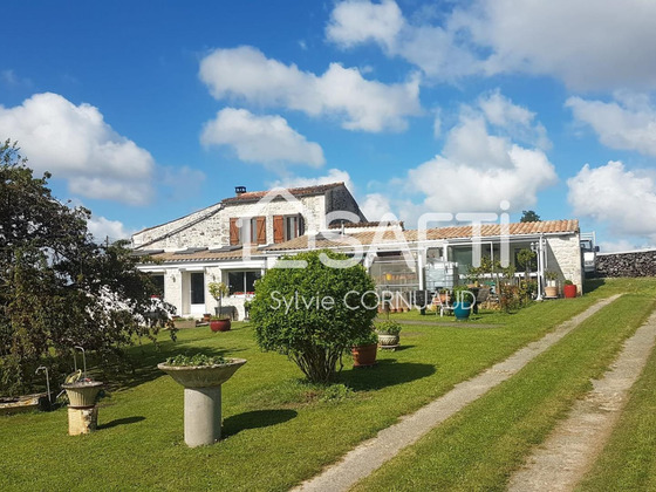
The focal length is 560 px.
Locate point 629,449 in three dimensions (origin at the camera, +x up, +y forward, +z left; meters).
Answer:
(-2.11, 5.62, -3.13)

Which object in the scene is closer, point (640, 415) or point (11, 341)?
point (640, 415)

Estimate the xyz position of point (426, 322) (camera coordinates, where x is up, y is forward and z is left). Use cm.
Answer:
(-261, 1895, -337)

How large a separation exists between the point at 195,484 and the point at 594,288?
2496 centimetres

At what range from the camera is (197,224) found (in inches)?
1356

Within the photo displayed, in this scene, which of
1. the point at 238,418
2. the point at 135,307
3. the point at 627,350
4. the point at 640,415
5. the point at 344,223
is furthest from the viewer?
the point at 344,223

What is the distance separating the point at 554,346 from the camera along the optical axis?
12653 millimetres

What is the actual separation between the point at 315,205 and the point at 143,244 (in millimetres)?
10910

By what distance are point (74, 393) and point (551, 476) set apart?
21.9ft

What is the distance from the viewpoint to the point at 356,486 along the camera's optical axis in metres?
5.32

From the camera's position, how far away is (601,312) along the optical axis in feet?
59.2

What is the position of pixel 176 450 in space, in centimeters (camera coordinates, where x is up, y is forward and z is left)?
(-247, 698, 182)

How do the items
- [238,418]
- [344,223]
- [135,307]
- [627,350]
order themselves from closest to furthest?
[238,418], [627,350], [135,307], [344,223]

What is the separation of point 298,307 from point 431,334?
25.1 ft

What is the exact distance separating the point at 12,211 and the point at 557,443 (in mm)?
12130

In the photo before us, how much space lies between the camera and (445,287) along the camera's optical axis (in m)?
23.9

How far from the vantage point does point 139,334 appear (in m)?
14.3

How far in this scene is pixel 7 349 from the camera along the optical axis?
1225 centimetres

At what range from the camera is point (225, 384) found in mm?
11488

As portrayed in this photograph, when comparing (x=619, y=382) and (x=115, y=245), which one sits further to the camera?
(x=115, y=245)

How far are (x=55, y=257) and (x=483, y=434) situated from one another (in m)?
10.7

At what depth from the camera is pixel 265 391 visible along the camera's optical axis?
9.84 m
